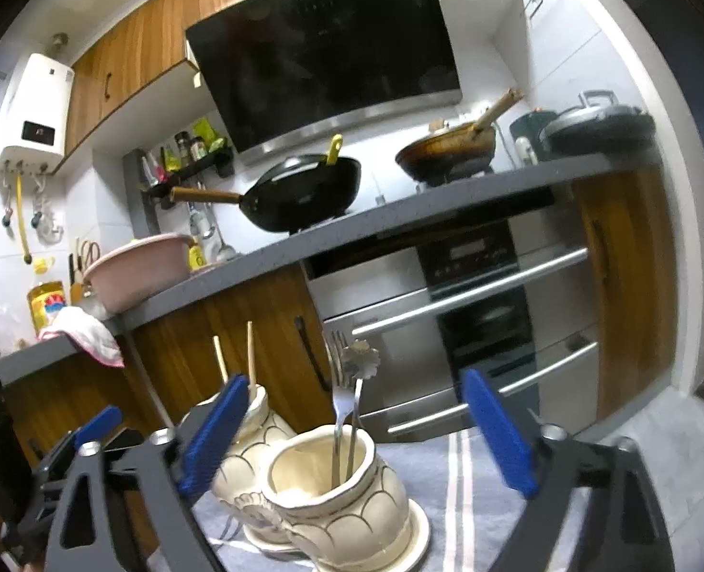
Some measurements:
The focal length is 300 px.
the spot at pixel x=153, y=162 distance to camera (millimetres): 909
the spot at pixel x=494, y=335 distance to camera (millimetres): 523
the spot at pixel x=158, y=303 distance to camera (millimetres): 517
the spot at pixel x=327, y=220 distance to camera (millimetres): 781
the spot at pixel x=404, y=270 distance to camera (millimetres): 517
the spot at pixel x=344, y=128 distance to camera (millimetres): 1026
